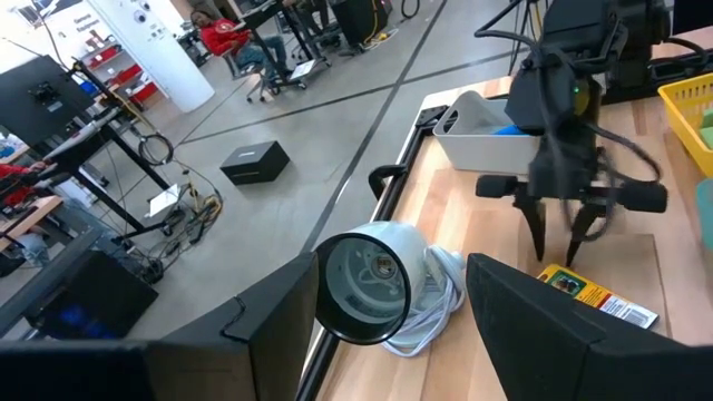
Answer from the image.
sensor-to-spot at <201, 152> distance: 13 ft
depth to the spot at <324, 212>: 7 ft
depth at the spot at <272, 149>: 9 ft
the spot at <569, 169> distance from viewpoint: 1 ft
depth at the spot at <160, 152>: 11 ft
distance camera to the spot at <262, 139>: 12 ft
